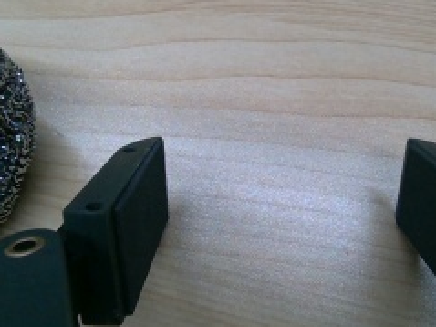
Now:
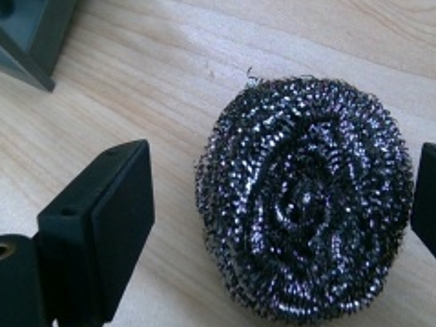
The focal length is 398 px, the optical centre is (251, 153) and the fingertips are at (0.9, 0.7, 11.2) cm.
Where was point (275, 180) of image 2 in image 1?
out of view
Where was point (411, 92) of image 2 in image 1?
[91, 32]
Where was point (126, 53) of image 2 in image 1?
out of view
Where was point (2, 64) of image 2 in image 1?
out of view
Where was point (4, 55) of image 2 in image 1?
out of view
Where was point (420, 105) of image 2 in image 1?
[102, 40]
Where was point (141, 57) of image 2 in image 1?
out of view
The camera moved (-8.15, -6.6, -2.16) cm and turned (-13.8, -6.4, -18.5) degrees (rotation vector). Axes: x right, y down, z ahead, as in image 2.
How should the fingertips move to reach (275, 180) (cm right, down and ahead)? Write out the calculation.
Same point in image 1: out of view, so can't triangulate
Depth ≈ 10.1 cm
Right of the camera = (x - centre x) × depth / focal length = (275 - 251) × 10.1 / 398 = 0.6 cm
Down from the camera = (y - centre y) × depth / focal length = (180 - 153) × 10.1 / 398 = 0.7 cm
From the fingertips = (right, down, depth) - fingertips = (0.6, 0.7, 10.1) - (0.9, 0.7, 11.2) = (-0.3, 0.0, -1.1) cm
If I closed now, would that point be between the fingertips? yes
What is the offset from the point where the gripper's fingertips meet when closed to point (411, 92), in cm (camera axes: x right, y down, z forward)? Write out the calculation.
Same point in image 1: (91, 32)
Lens distortion: small
With the camera's turn undone = (91, 32) rotated by (13.8, 6.4, 18.5) degrees = (190, -119)
Disparity in x = 190 - 411 = -221 px
Pixels from centre = 190 - 251 = -61 px
Depth = (focal length × move right - pixels from centre × move ahead) / disparity = (398 × (-8.15) - (-61) × (-2.16)) / (-221) = (-3243.7 - 131.76) / (-221) = -3375.46 / (-221) = 15.3 cm
Right of the camera = (x - centre x) × depth / focal length = (411 - 251) × 15.3 / 398 = 6.2 cm
Down from the camera = (y - centre y) × depth / focal length = (92 - 153) × 15.3 / 398 = -2.3 cm
From the fingertips = (right, down, depth) - fingertips = (6.2, -2.3, 15.3) - (0.9, 0.7, 11.2) = (5.3, -3.0, 4.1) cm
If I closed now, would that point be between the fingertips? no
